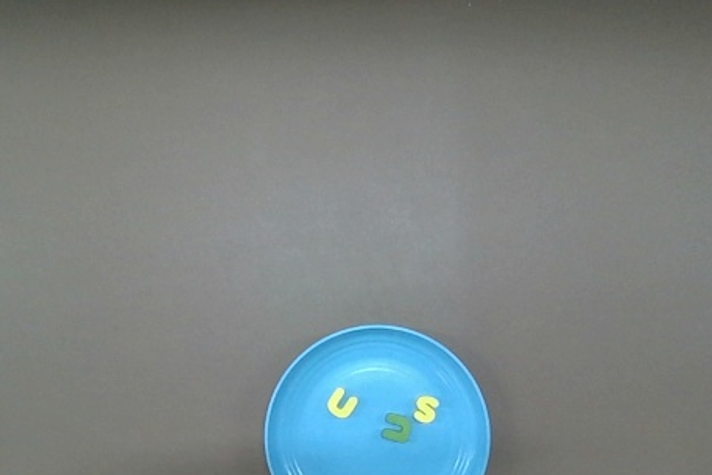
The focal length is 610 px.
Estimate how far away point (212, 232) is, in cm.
55.7
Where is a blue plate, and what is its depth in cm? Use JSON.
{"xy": [377, 422], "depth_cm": 54.6}
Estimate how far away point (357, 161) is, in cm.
55.4
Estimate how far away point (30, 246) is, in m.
0.560
